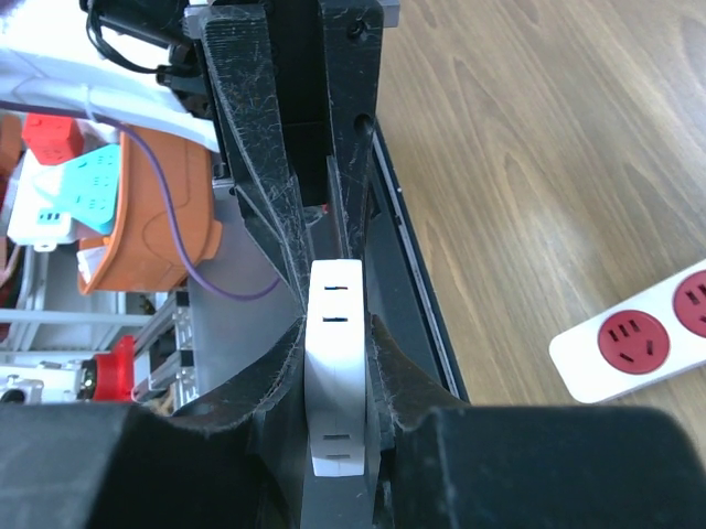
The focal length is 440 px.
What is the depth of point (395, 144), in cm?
45.9
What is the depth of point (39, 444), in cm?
3.2
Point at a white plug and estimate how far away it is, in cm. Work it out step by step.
Location: (334, 298)
Edge pixels: (335, 259), (335, 476)
Size in pixels = 476 − 259 = 217 px
Real size ≈ 6.7 cm
Distance = focal length × real size ÷ size in pixels = 440 × 6.7 ÷ 217 = 13.6 cm
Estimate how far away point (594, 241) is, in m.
0.30
